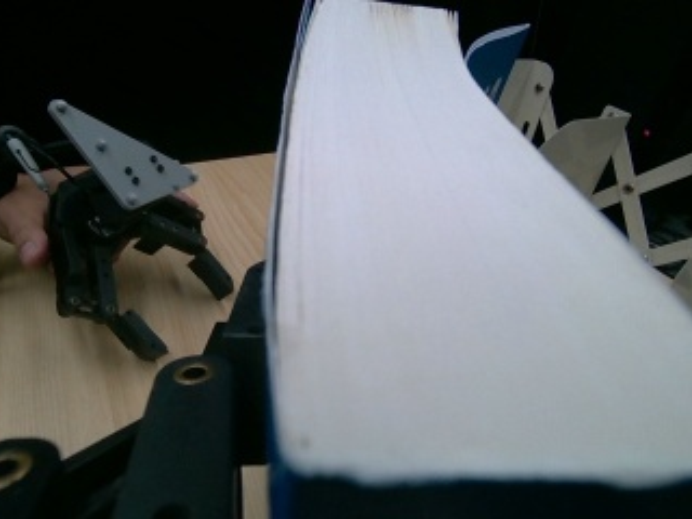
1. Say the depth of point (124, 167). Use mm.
280 mm.
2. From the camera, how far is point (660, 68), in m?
1.360 m.
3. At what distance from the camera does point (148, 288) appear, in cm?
38.5 cm.
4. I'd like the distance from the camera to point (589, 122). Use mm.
364 mm.
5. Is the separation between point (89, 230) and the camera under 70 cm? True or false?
True.
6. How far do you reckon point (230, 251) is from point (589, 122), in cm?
31.6 cm.
